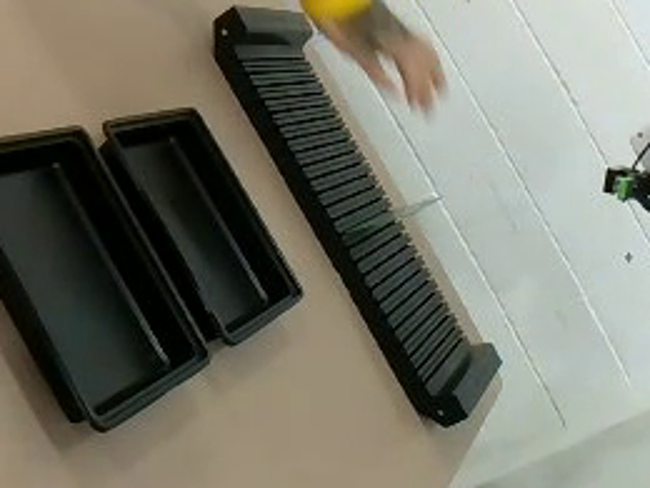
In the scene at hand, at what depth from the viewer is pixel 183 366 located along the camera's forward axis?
0.59 metres

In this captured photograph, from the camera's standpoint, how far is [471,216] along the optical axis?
6.956 feet

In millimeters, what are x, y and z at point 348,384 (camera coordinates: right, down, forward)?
(22, 127, 818)

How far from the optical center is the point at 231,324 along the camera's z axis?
0.70 meters

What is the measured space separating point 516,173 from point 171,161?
4.720 feet

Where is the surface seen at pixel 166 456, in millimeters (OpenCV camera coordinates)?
(-104, 138, 571)

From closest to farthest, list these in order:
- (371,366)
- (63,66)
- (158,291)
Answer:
(158,291) → (63,66) → (371,366)

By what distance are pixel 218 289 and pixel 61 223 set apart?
161 mm

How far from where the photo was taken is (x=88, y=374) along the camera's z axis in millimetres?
549

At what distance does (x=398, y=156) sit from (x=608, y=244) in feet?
1.77

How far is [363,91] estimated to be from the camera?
216.0 cm

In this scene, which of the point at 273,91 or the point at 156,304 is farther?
the point at 273,91

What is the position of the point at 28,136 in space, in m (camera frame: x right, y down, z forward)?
(-0.192, -0.072, 0.565)

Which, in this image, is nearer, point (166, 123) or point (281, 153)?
point (166, 123)

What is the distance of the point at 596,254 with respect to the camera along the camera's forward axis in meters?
2.02

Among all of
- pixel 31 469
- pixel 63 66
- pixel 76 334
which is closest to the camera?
pixel 31 469

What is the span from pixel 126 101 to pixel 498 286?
1.52 m

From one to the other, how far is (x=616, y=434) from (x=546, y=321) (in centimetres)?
31.6

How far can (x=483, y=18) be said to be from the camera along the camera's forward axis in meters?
2.03

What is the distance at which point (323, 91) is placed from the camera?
1.05m

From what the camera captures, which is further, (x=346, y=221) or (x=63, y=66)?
(x=346, y=221)

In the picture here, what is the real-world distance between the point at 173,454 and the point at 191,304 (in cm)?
12.1

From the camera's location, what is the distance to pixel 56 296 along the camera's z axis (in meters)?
0.56
